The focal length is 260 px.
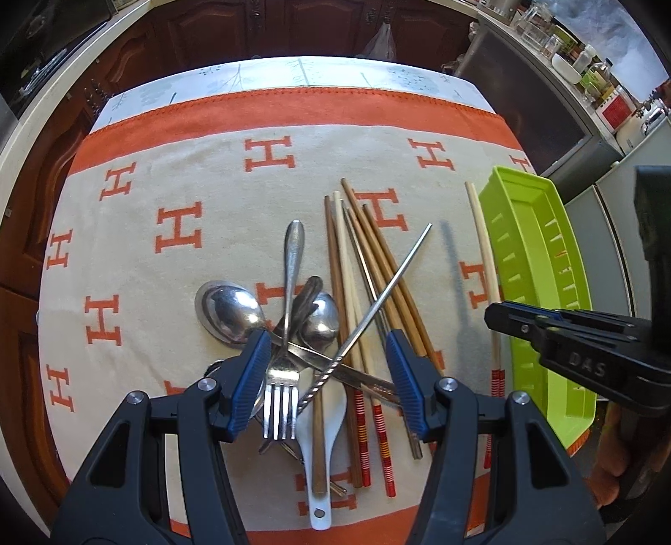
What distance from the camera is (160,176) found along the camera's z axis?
20.1 cm

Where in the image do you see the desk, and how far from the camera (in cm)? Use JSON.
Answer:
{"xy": [166, 175], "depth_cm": 20.3}

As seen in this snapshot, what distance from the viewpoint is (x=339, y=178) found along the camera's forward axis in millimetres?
225

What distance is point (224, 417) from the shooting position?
66 mm

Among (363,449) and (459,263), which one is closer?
(363,449)

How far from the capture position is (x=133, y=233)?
0.597 feet

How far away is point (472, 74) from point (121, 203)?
107.2cm

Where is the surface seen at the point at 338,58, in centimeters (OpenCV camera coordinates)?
(0.8, -33.3, 30.4)

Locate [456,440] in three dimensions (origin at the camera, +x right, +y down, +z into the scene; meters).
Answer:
(0.032, 0.045, 0.053)

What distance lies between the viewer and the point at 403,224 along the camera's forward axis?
22.1cm

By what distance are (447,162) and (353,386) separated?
0.812 feet

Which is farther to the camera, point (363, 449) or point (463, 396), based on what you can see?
point (363, 449)

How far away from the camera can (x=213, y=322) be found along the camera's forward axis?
0.568 ft

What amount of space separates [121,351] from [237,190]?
0.572ft

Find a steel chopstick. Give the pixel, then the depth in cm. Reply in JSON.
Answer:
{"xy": [378, 302], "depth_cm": 19.0}

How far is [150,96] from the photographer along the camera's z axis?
0.780 feet

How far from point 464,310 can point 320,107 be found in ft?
0.852

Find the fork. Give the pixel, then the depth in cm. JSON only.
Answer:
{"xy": [279, 386], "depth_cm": 15.3}

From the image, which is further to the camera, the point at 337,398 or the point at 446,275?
the point at 446,275

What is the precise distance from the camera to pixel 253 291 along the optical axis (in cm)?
18.6
